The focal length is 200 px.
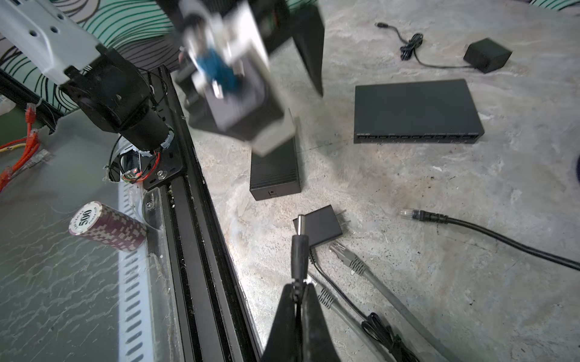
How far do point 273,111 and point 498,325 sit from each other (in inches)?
10.22

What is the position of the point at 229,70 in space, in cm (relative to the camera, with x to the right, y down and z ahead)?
(-3.6, -5.2, 10.6)

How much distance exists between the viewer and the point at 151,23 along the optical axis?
508mm

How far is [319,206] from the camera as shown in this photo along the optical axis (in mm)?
272

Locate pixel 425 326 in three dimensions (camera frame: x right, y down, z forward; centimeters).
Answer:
(11.9, 13.1, 19.2)

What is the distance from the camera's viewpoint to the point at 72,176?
397 millimetres

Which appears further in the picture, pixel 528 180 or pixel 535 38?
pixel 535 38

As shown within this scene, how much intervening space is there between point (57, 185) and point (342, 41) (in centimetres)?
64.5

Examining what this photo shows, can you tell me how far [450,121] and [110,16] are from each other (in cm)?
72.1

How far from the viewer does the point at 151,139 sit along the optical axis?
0.351 m

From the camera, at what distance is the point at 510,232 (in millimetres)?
218

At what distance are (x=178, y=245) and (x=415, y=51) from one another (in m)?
0.525

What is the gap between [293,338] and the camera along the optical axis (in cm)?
6.3

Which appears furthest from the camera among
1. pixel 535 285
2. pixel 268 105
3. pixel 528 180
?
pixel 528 180

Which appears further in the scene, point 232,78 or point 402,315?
point 402,315

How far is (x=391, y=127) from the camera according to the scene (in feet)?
0.940

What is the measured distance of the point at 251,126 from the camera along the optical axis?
0.108 meters

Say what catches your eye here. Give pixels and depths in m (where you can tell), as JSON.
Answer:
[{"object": "ribbed box", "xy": [275, 169], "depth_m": 0.285}, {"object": "small socket", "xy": [272, 190], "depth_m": 0.278}, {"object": "plug", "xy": [300, 247]}, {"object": "switch", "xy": [414, 106], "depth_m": 0.297}, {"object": "adapter", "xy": [319, 227], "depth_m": 0.233}]
